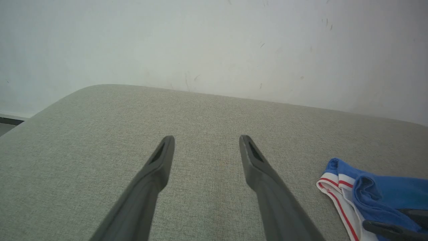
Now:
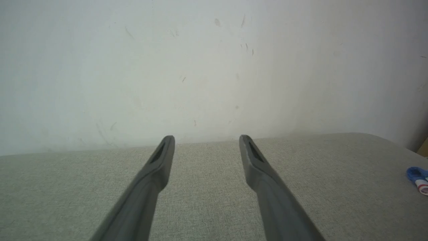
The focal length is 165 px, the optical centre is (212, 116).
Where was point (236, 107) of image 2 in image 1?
[301, 77]
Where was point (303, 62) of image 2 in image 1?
[379, 44]
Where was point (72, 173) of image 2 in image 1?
[183, 100]
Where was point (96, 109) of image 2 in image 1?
[188, 61]
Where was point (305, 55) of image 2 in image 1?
[383, 38]
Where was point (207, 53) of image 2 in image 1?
[289, 24]
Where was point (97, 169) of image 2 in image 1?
[198, 100]
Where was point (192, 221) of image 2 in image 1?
[272, 137]
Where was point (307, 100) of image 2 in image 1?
[372, 83]
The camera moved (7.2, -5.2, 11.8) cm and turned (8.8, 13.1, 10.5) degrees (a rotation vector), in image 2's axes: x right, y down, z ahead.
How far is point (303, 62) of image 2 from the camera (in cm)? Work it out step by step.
Same point in image 1: (379, 44)
Lens distortion: too large to triangulate
Estimated depth ≈ 46.5 cm
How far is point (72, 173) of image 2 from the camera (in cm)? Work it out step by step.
Same point in image 1: (183, 100)
Lens distortion: too large to triangulate
Estimated depth ≈ 27.1 cm
